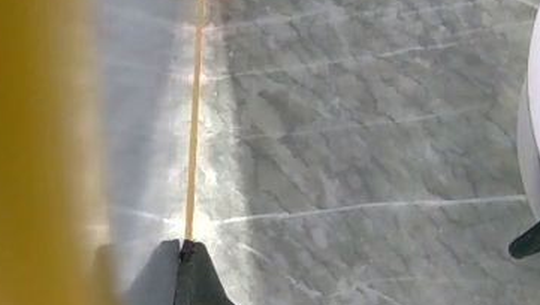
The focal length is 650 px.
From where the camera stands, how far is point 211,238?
0.324m

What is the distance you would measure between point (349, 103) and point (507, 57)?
0.239ft

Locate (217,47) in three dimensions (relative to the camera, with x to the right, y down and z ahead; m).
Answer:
(-0.029, -0.057, 0.352)

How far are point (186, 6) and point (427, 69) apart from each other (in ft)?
0.446

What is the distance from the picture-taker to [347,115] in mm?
321

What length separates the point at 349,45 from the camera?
0.330 meters

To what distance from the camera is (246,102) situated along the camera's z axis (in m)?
0.338

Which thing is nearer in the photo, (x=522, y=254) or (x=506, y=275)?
(x=522, y=254)

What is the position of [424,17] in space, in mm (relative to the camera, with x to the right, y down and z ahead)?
(72, -65, 324)

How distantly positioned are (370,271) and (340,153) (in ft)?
0.189

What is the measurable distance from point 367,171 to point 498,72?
73 millimetres

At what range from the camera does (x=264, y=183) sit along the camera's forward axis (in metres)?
0.324

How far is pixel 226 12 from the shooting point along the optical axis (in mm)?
356

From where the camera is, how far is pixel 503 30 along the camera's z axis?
0.311 metres

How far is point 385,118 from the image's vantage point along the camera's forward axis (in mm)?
316

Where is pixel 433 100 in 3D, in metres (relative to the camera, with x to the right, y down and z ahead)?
(0.074, -0.024, 0.312)

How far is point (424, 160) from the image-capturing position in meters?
0.305

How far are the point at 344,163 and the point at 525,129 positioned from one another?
0.079 metres

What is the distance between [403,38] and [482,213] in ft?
0.300
